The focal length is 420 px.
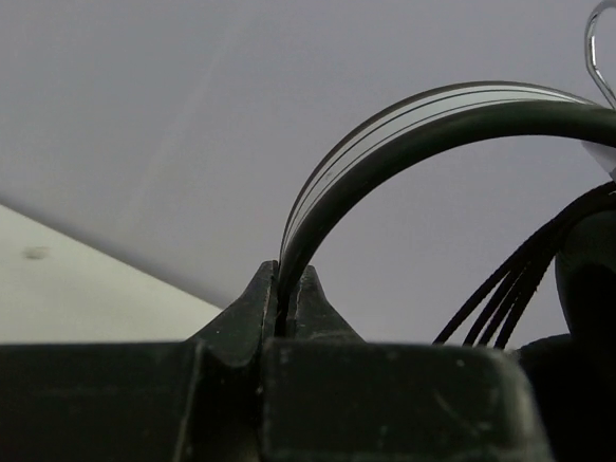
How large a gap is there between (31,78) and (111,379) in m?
0.572

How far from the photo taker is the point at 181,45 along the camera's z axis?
1.462 ft

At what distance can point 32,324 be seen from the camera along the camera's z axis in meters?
0.524

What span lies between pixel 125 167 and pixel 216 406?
56.0 cm

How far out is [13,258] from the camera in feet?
1.848

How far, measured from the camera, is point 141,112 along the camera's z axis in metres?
0.496

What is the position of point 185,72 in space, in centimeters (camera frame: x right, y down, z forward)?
(-13.8, -17.9, 46.3)

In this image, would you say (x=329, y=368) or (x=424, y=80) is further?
(x=424, y=80)

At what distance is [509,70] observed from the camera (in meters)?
0.448

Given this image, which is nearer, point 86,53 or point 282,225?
point 86,53

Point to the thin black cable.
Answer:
[515, 276]

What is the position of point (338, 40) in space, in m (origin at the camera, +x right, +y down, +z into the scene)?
(0.033, -0.202, 0.437)

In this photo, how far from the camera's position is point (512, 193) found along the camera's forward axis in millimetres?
539

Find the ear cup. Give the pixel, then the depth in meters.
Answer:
[610,287], 0.140 meters

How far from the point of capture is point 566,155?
1.655ft

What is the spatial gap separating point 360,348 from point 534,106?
84 mm

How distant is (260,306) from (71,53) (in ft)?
1.598

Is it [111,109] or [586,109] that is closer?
[586,109]

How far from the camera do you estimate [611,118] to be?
0.313ft
